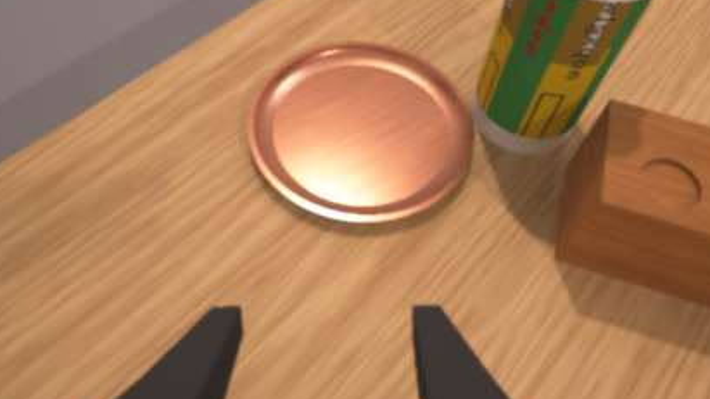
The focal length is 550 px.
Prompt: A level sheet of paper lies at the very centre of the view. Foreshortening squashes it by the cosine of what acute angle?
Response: 31 deg

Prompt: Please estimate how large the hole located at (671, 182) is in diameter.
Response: 1.1 inches

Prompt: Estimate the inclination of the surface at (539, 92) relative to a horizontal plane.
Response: 90 deg

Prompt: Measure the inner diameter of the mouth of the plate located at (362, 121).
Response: 5.0 inches

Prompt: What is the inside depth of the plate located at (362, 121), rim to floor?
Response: 0.3 inches

